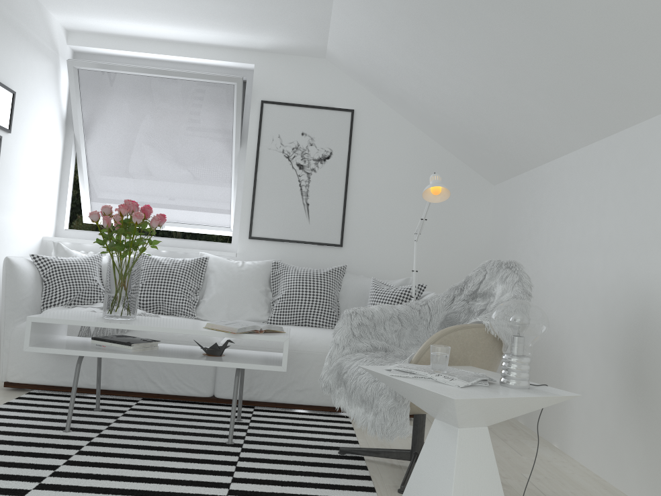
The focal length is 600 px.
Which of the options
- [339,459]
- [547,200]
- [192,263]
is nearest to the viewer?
[339,459]

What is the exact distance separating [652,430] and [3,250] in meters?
3.76

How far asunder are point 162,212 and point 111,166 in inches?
21.3

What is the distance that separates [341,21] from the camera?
3831 millimetres

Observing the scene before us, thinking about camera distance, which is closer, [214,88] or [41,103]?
[41,103]

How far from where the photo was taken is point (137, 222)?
2803 millimetres

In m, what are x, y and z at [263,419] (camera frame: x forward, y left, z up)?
(3.26, 0.37, -0.94)

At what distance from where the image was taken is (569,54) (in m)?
2.59

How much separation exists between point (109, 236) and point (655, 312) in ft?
8.15

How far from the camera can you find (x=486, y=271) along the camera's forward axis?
2.90m

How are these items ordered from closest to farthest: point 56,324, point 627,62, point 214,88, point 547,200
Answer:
1. point 627,62
2. point 56,324
3. point 547,200
4. point 214,88

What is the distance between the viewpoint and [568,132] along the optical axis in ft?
10.4

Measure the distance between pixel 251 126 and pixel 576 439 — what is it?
3088 mm

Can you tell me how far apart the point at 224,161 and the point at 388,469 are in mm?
2974

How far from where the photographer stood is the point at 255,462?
2529 mm

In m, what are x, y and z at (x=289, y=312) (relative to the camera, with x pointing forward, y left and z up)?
(3.94, 0.27, -0.43)

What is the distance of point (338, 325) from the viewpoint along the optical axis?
9.29 feet

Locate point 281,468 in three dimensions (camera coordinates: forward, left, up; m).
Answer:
(2.47, 0.20, -0.92)

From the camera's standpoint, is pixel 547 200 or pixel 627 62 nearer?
pixel 627 62

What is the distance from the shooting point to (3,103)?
3.65 m

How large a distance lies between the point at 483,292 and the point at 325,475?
3.64 ft

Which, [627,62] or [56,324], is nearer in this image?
[627,62]

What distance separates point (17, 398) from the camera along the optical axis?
10.6ft
